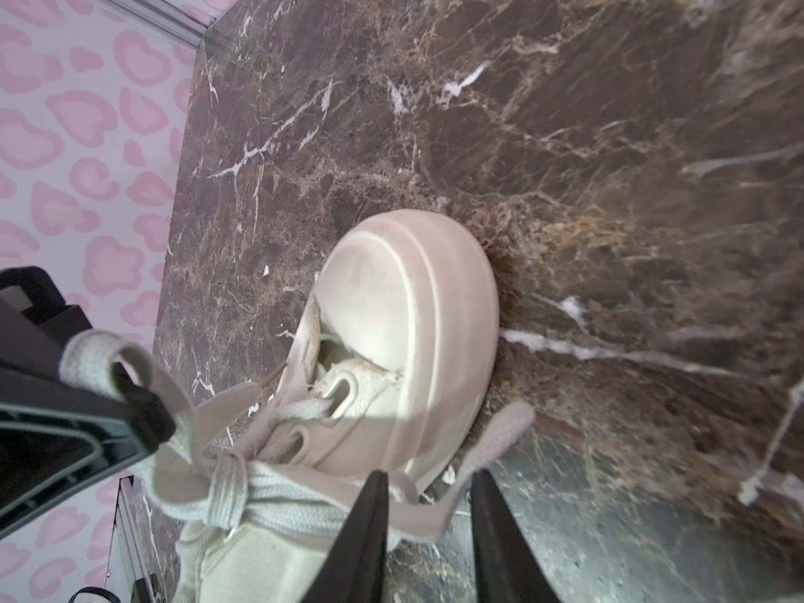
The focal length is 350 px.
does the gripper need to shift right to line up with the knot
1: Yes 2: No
2
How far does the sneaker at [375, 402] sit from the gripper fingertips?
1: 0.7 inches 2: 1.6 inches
2
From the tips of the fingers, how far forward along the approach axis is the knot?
1.0 inches
